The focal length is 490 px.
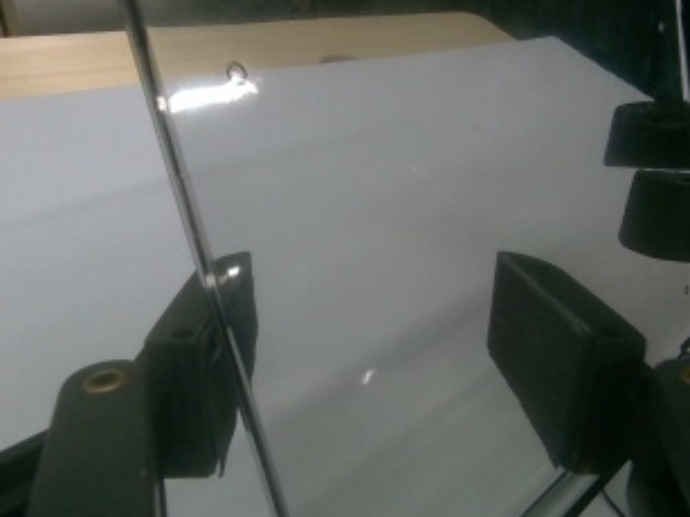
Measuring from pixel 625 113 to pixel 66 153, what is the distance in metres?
0.229

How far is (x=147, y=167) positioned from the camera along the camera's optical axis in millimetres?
224

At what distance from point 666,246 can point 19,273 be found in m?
0.200

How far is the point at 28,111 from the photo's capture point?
0.746 ft

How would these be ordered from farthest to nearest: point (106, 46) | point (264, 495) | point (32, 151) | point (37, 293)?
1. point (106, 46)
2. point (32, 151)
3. point (37, 293)
4. point (264, 495)

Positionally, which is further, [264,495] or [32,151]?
[32,151]

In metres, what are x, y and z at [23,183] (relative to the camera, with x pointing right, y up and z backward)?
(-0.134, 0.032, -0.198)

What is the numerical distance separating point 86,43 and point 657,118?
0.334 meters

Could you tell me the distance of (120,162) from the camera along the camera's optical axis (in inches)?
8.70

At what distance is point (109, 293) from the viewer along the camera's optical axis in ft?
0.575

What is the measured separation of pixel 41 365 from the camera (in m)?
0.152

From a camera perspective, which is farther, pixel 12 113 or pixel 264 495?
pixel 12 113

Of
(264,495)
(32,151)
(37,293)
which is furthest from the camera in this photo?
(32,151)

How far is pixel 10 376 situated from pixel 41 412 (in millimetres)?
17

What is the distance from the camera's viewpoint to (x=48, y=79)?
282mm

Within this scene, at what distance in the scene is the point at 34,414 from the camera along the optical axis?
0.142 metres

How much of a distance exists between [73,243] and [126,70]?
17.6cm

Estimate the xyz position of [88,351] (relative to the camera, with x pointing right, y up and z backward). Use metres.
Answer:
(-0.085, -0.031, -0.159)

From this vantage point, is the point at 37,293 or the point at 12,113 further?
the point at 12,113

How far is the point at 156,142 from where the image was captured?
0.237 meters

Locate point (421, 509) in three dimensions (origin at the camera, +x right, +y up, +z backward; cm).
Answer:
(2.4, -7.9, -15.5)

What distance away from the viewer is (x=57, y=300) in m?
0.168

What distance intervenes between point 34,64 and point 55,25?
3.954ft
